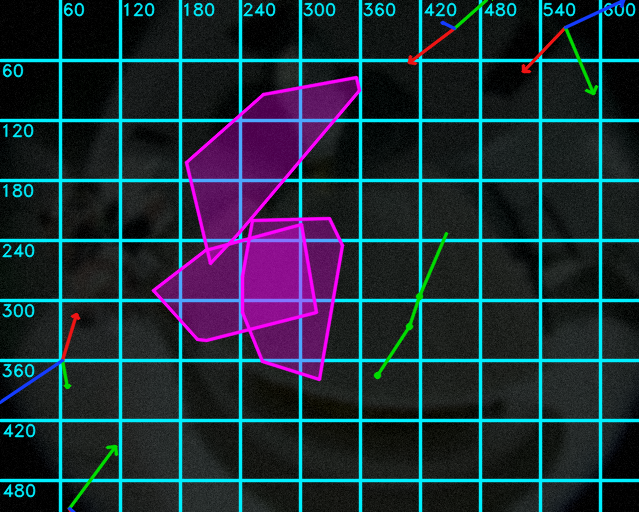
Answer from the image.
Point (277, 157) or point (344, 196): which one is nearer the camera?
point (277, 157)
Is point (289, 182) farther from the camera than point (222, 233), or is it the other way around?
point (222, 233)
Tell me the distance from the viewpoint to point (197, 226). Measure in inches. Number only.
47.9
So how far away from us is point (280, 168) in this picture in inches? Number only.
2.8
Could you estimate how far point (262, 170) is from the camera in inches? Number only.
2.7
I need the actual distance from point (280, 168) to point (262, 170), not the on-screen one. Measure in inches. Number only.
0.4
